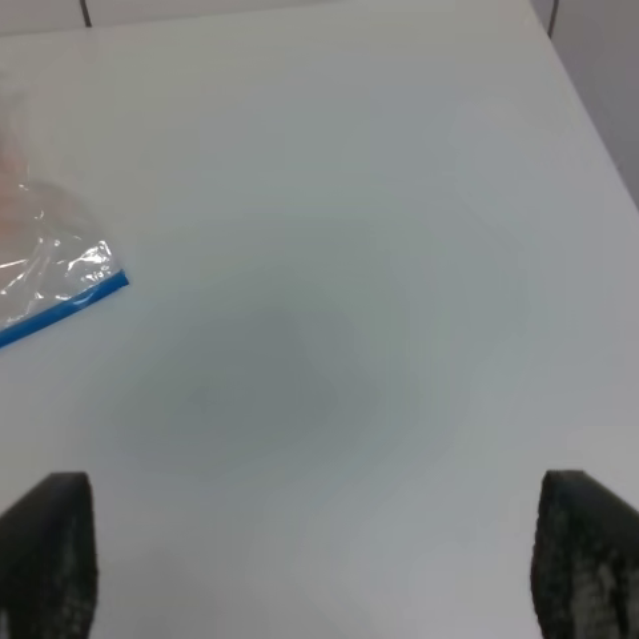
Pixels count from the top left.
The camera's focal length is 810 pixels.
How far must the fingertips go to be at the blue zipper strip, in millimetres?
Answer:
393mm
